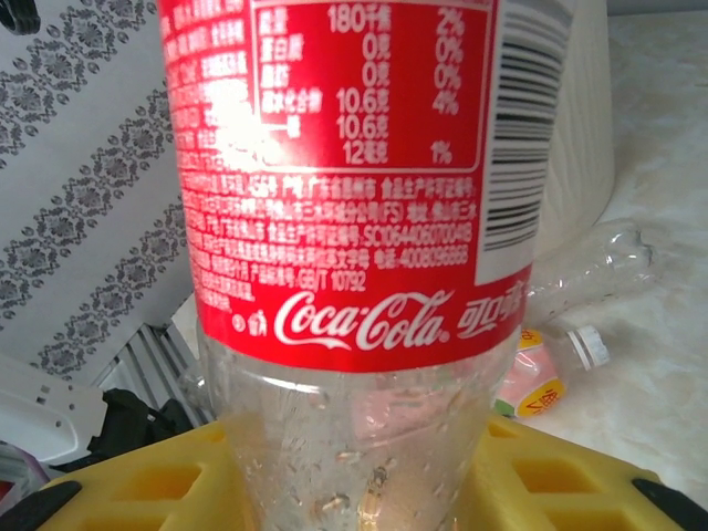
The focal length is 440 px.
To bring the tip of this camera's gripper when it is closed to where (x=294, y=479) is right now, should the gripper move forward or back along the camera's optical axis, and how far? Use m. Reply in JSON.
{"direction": "back", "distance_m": 0.033}

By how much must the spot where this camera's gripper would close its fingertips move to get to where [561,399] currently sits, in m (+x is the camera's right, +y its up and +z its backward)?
(0.166, -0.069, -0.255)

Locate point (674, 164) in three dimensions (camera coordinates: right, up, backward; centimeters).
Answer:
(30.1, 10.0, -40.4)

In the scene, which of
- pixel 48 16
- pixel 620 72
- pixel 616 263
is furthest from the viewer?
pixel 48 16

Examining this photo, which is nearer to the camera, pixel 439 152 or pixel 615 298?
pixel 439 152

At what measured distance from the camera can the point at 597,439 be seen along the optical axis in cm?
32.1

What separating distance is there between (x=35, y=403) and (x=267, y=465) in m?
0.407

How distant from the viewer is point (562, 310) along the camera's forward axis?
36.6cm

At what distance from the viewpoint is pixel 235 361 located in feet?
0.198

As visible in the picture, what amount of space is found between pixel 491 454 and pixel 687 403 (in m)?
0.322

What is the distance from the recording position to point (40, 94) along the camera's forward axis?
571 millimetres

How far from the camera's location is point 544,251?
399mm

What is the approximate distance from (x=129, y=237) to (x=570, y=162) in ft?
2.131

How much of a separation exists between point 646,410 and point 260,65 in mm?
370

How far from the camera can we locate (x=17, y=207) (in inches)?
23.55

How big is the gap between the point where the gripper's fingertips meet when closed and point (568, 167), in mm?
317

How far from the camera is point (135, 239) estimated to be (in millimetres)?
711

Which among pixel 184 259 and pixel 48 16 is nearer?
pixel 48 16

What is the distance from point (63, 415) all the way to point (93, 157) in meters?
0.406

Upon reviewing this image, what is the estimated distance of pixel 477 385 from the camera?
6.2cm

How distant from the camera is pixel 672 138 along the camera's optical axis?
1.379ft

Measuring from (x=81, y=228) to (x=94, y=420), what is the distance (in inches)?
14.29

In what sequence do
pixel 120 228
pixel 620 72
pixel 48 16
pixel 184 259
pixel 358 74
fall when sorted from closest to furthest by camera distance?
pixel 358 74, pixel 620 72, pixel 48 16, pixel 120 228, pixel 184 259

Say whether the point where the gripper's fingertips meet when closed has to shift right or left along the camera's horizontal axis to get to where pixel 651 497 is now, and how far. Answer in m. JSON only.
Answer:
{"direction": "right", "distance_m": 0.040}

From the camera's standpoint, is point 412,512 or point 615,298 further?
point 615,298

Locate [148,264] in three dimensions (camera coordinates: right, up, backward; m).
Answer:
(-0.350, 0.009, -0.739)

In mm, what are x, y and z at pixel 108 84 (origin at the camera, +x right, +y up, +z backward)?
(-349, 264, -613)
